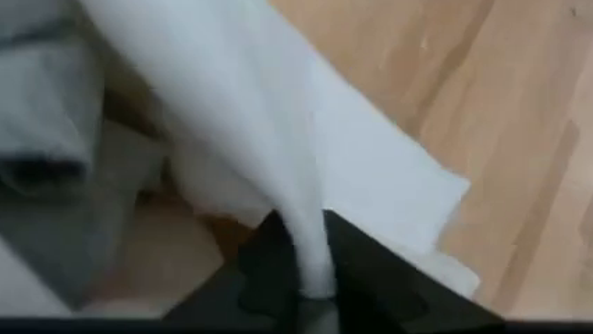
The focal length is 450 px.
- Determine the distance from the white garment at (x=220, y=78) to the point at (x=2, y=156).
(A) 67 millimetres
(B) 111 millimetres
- (A) 67 millimetres
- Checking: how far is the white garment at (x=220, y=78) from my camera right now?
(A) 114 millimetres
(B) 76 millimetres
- (A) 114 millimetres
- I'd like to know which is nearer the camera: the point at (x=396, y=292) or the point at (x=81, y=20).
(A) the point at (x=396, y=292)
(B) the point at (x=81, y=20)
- (A) the point at (x=396, y=292)
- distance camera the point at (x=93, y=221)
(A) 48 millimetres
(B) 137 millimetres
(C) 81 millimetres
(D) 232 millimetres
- (B) 137 millimetres
